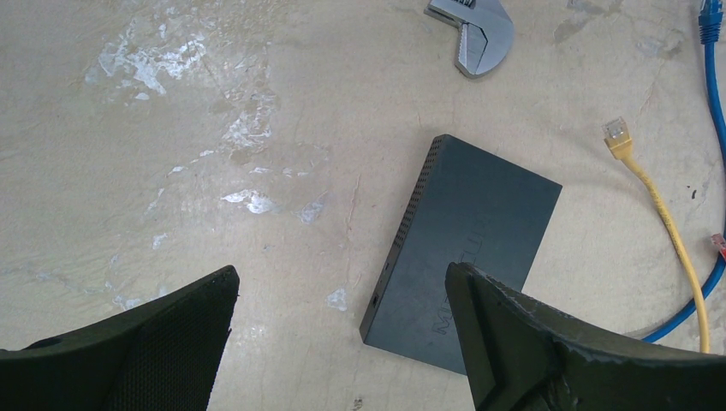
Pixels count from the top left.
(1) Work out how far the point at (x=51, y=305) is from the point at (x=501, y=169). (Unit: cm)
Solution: roughly 32.5cm
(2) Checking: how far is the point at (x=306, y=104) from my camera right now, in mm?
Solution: roughly 264mm
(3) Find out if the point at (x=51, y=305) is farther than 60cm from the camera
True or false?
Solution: false
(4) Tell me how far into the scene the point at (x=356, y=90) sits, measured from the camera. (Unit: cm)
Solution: roughly 26.8cm
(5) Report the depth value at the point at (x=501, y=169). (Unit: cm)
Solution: roughly 26.4cm
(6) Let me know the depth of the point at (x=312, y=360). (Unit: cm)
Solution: roughly 27.9cm
